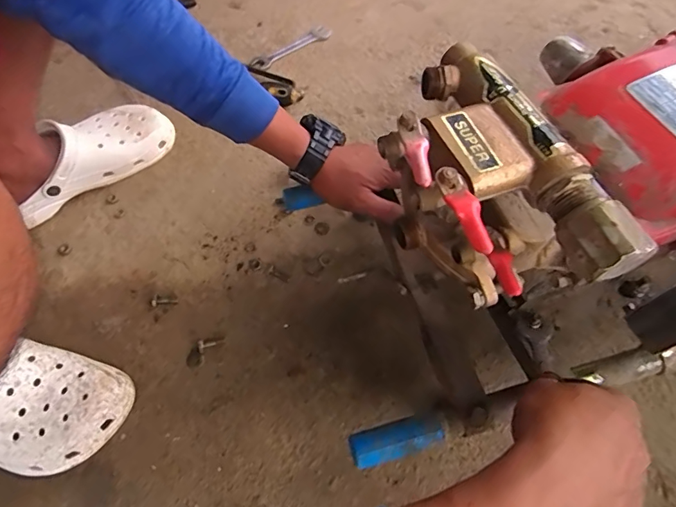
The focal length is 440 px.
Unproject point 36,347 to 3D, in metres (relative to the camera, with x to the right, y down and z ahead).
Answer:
(-0.312, 0.098, 0.438)

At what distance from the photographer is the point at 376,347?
49.5 centimetres

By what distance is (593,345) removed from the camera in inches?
19.66

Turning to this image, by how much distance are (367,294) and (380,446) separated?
0.598 feet

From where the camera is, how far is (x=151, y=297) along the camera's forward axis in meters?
0.519

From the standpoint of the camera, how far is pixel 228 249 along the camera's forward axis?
54.8 centimetres

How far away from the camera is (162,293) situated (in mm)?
518

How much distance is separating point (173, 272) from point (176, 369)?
0.119 m

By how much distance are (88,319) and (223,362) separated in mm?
173

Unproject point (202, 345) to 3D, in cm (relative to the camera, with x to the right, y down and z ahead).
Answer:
(-15.0, 10.1, 47.9)

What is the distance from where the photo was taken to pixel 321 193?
0.462m

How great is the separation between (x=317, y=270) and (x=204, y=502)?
265mm

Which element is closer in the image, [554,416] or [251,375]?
[554,416]

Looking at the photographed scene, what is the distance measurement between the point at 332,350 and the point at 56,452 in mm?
283

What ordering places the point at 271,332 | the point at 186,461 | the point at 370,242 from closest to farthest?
the point at 186,461
the point at 271,332
the point at 370,242

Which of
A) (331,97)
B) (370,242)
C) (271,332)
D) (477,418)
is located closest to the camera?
(477,418)

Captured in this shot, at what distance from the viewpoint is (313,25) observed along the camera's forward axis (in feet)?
2.415

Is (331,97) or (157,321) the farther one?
(331,97)

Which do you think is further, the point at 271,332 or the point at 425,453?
the point at 271,332

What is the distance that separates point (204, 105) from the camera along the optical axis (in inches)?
15.40

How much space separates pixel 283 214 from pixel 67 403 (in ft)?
1.033

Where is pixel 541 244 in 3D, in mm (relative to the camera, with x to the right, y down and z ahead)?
(122, -6, 273)

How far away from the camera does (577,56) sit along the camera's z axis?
39.4 cm
